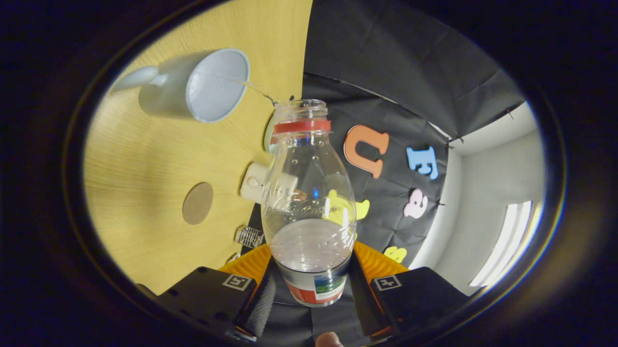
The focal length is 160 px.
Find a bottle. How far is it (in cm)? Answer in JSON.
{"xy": [309, 202], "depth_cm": 8.6}
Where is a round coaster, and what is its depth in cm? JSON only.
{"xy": [198, 203], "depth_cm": 26.7}
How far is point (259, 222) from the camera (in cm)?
79.0
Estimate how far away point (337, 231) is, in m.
0.090
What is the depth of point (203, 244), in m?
0.299
